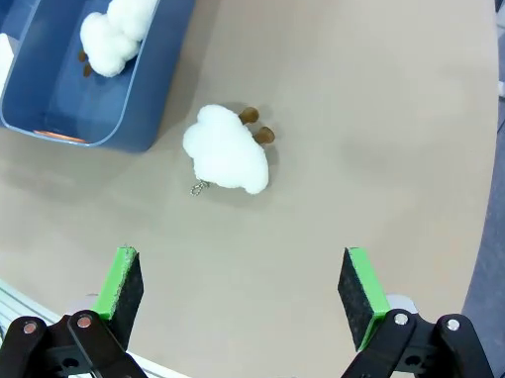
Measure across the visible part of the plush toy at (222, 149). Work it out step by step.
Actual size ≈ 8.5 cm
Edges: (184, 150), (263, 148)
Apparent size = √((263 − 184)² + (150 − 148)²) = 79 px
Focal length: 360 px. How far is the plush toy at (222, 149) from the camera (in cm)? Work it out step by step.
Depth = focal length × actual size / apparent size = 360 × 8.5 / 79 = 38.7 cm
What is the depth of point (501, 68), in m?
1.143
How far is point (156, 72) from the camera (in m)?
0.389
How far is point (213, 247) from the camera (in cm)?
39.6
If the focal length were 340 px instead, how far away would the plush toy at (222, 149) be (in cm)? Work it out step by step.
Depth = focal length × actual size / apparent size = 340 × 8.5 / 79 = 36.6 cm
